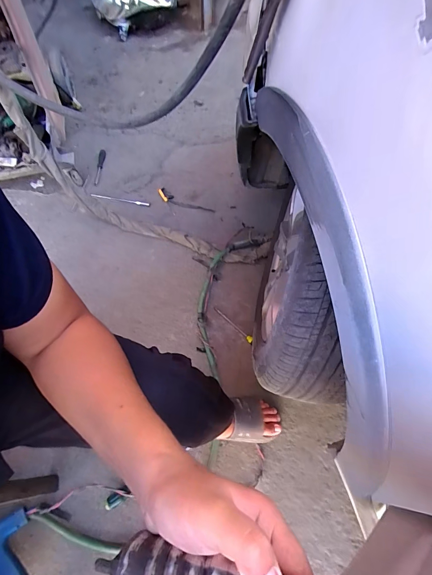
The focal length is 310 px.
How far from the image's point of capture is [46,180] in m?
1.197

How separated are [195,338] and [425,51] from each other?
0.811 m

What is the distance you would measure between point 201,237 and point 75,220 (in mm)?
459

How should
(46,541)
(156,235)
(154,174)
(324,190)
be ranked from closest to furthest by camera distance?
(324,190) → (46,541) → (156,235) → (154,174)

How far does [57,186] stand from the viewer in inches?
48.67

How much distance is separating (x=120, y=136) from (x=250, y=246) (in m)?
0.784

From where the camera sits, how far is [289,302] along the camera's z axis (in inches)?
19.09

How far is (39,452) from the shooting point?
0.851 m

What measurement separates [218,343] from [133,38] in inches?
63.86

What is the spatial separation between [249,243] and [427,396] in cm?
82.3

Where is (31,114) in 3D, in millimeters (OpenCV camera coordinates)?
(-669, -630, 1136)

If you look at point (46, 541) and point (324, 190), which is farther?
point (46, 541)

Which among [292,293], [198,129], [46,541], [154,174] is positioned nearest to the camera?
[292,293]

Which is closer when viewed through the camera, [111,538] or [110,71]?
[111,538]

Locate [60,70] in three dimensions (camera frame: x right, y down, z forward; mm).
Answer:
(-654, -911, 1311)

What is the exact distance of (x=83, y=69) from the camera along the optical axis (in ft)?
4.932

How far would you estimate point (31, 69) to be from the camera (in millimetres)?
1054

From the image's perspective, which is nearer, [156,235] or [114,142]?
[156,235]

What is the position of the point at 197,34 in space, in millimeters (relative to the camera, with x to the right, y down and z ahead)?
(-89, -1222, 1505)

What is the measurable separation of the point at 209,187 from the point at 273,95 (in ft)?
2.469

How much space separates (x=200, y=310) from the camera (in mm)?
962

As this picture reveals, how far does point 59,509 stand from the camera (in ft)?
2.483

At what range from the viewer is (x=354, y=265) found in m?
0.327
